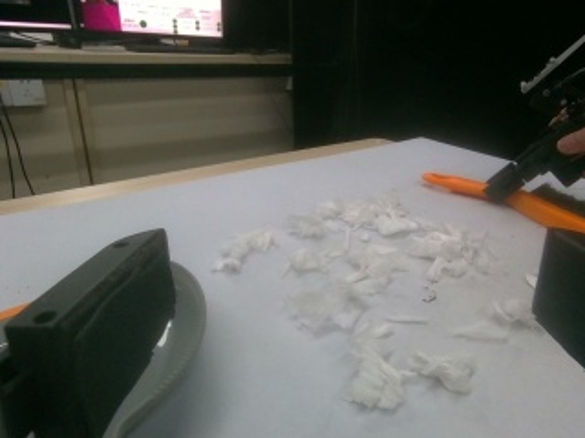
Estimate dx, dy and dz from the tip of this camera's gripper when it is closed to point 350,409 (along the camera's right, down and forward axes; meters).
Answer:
(0.012, 0.084, 0.076)

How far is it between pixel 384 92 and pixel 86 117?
1.023 metres

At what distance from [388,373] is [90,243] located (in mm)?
252

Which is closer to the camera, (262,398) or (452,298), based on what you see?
(262,398)

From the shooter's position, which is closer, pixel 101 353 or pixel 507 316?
pixel 101 353

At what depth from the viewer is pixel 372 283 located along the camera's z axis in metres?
0.285

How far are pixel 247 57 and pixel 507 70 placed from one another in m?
0.982

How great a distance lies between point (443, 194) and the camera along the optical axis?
18.16 inches

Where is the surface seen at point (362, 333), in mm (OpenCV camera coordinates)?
(43, 69, 239)

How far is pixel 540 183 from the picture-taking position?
51.3cm

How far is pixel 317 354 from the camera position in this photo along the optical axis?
0.222 metres

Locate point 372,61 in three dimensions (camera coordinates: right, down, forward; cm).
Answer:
(29.0, -57.4, 142.2)

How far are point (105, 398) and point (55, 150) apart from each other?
4.883 ft

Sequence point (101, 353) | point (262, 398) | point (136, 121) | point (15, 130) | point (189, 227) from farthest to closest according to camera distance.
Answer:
point (136, 121) > point (15, 130) > point (189, 227) > point (262, 398) > point (101, 353)

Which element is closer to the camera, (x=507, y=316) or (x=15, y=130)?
(x=507, y=316)

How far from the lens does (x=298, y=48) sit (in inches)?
57.95

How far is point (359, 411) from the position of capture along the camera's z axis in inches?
7.37

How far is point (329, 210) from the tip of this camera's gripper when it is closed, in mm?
290

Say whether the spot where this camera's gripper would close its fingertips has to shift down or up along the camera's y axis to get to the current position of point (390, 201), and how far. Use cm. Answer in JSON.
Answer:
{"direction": "up", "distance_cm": 2.6}

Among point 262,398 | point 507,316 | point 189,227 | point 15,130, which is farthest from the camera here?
point 15,130

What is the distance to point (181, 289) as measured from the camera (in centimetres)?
23.4

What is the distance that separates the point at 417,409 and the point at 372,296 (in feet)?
0.302

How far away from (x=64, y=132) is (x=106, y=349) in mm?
1483

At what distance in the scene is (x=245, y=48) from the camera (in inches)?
75.15

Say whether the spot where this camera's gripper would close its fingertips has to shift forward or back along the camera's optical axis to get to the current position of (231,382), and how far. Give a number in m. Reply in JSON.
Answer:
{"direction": "forward", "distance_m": 0.090}

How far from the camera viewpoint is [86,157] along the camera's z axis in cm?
140.6

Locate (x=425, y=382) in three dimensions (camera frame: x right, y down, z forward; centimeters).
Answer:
(7.0, 8.6, 20.5)
